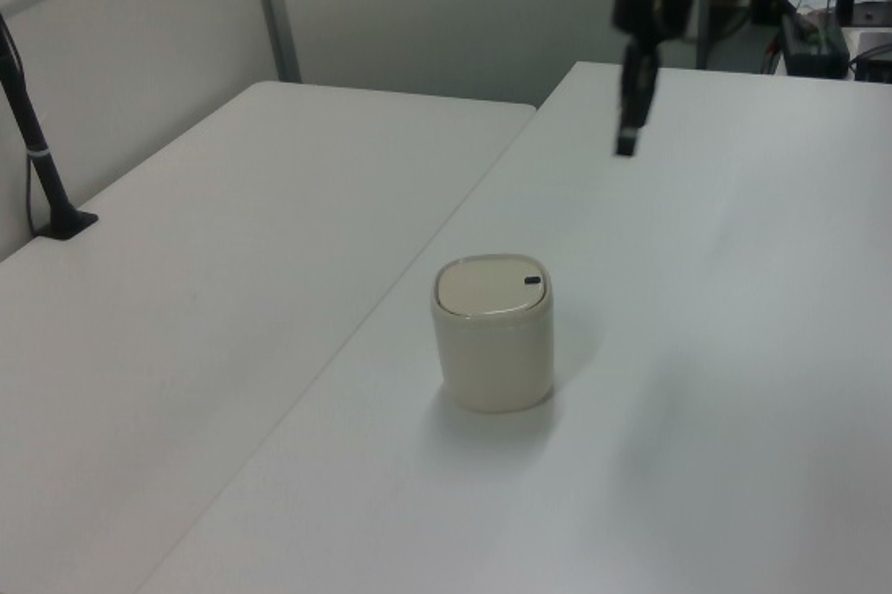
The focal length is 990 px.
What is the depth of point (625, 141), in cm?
99.8
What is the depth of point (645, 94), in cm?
93.2
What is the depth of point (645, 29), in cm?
91.9
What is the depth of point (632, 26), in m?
0.92
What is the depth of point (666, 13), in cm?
91.0
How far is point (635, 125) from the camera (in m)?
0.98
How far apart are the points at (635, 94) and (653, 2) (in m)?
0.08
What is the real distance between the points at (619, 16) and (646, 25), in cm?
3.0
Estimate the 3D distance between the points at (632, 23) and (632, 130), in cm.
11.1
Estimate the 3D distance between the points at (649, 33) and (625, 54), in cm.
4.1
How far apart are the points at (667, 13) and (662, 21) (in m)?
0.008
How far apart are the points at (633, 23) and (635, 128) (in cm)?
10.9
